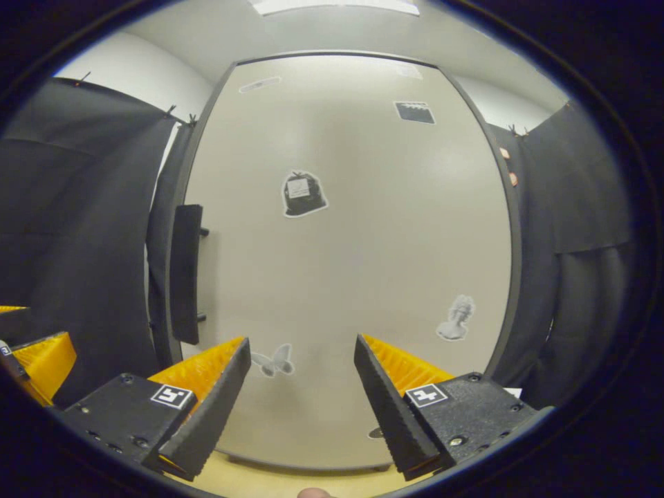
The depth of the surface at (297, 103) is 21.4 centimetres.
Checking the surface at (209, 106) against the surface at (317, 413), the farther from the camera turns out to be the surface at (209, 106).
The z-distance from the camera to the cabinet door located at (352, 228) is 20.0 centimetres.
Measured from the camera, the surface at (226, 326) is 19.8 centimetres away.
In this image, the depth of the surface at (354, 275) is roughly 19.7 centimetres.
